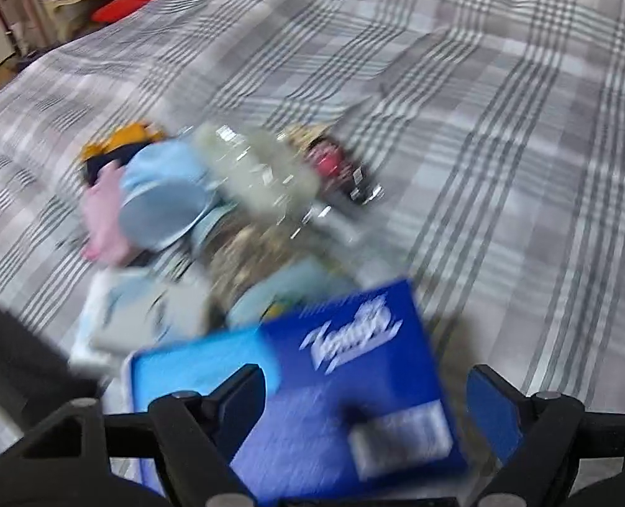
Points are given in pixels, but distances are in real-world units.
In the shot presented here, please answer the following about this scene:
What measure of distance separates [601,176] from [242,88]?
36.1 centimetres

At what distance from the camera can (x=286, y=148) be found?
11.18 inches

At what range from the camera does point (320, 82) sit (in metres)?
0.440

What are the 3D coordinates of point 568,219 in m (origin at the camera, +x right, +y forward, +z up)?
(0.171, 0.280, 0.023)

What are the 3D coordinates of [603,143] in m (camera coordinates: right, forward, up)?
(0.240, 0.325, 0.094)

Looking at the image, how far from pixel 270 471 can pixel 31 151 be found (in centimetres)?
48.9

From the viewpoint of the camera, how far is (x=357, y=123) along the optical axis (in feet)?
1.239

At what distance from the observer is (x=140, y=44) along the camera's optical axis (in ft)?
1.843

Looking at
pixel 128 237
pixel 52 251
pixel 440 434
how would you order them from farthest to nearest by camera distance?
1. pixel 52 251
2. pixel 128 237
3. pixel 440 434

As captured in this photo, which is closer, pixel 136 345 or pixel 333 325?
pixel 333 325

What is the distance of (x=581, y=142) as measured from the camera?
32.6 cm

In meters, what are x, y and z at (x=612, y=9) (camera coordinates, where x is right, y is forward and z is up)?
(0.319, 0.378, 0.273)

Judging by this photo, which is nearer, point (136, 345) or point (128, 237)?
point (136, 345)

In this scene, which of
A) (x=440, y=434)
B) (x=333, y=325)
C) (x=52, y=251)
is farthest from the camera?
(x=52, y=251)

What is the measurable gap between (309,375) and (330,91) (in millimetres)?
310

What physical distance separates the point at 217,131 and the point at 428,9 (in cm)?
35.1

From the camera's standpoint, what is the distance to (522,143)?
0.329 meters

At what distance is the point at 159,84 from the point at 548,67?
0.425 m

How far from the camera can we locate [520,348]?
233 millimetres

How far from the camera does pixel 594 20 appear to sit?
389 mm

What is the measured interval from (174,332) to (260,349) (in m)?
0.076

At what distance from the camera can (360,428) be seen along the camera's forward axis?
179mm

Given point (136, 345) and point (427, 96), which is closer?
point (136, 345)
